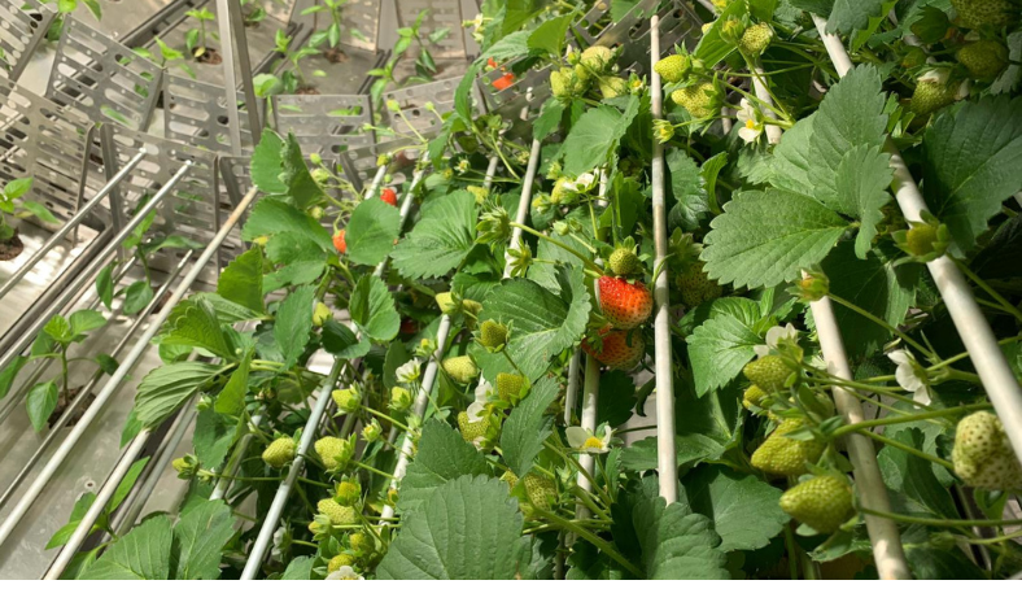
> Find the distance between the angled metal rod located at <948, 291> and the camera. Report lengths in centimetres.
I'd say 43.3 cm.
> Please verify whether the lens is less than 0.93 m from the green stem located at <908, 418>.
yep
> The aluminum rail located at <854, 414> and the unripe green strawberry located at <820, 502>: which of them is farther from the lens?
The aluminum rail lies farther out.
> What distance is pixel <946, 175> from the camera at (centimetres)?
The depth is 49.3 cm.
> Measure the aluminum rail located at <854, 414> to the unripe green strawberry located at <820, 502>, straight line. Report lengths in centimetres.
Best guess: 7.7 cm.
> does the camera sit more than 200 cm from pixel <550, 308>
nope
